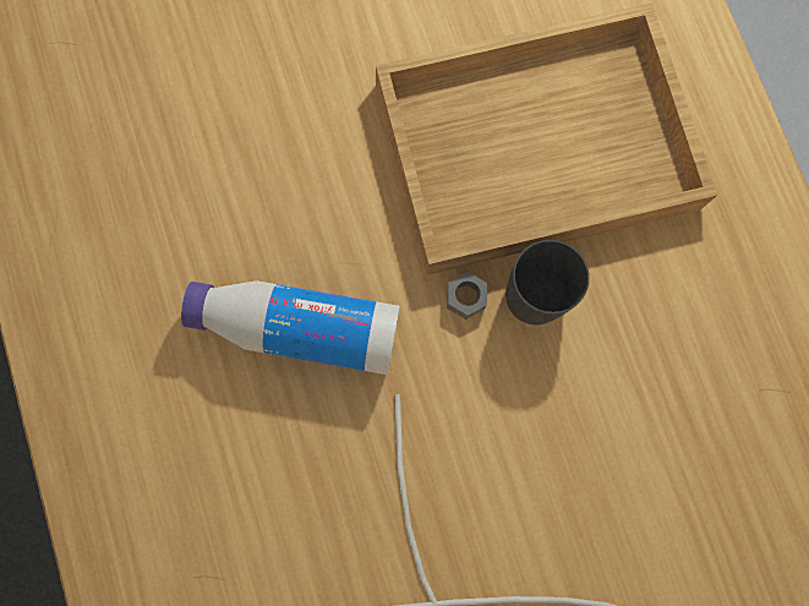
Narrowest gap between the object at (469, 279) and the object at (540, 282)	13 millimeters
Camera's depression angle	77 deg
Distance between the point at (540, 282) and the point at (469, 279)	50 millimeters
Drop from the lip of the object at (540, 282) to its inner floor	48 millimeters
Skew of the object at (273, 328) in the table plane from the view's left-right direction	10 deg
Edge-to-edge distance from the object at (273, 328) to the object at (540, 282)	71 millimeters
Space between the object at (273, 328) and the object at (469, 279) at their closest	33 millimeters
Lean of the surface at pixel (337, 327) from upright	84 deg
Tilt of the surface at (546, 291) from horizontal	0 deg
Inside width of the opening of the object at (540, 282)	45 millimeters
